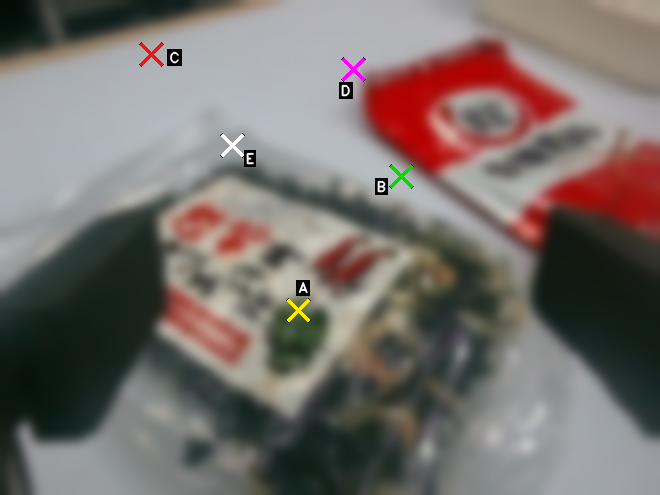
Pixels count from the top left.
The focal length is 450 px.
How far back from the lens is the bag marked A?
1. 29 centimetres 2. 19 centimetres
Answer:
2. 19 centimetres
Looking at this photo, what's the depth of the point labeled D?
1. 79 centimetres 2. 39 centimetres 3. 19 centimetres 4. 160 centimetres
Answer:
2. 39 centimetres
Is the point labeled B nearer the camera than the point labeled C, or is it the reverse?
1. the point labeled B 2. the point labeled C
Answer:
1. the point labeled B
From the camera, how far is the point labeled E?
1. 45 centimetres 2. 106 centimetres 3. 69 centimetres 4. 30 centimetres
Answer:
4. 30 centimetres
